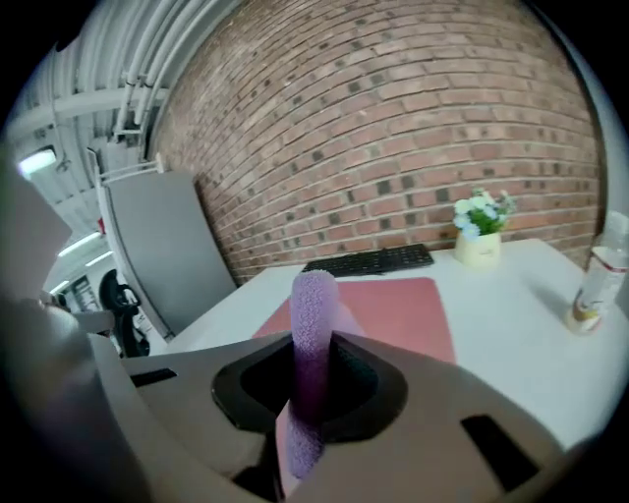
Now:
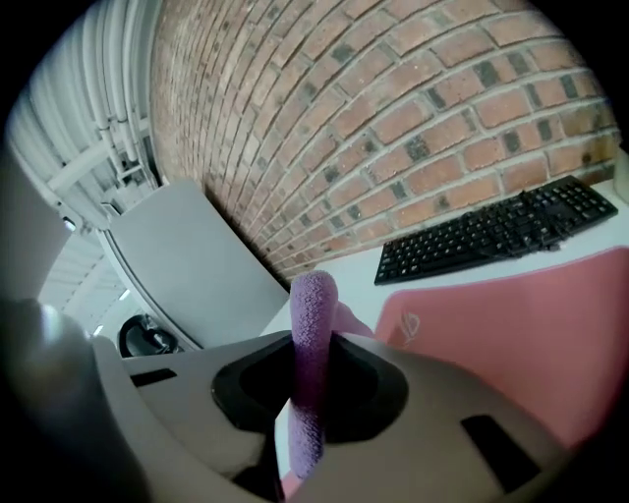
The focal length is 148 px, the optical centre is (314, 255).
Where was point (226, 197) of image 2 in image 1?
[212, 199]
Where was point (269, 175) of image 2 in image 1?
[253, 201]
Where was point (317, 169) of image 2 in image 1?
[283, 211]
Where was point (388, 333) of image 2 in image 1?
hidden
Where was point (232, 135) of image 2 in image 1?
[237, 163]
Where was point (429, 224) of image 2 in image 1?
[334, 256]
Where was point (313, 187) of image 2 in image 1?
[277, 219]
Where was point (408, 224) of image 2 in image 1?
[323, 254]
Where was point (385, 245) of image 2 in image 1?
[309, 262]
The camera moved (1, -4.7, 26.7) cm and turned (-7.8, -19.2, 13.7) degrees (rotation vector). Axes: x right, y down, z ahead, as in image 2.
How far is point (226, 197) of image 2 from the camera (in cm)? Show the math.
In image 1: (212, 199)
Lens distortion: too large to triangulate
Depth: about 66.3 cm
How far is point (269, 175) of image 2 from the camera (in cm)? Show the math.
In image 1: (253, 201)
Lens distortion: too large to triangulate
Depth: about 43.0 cm
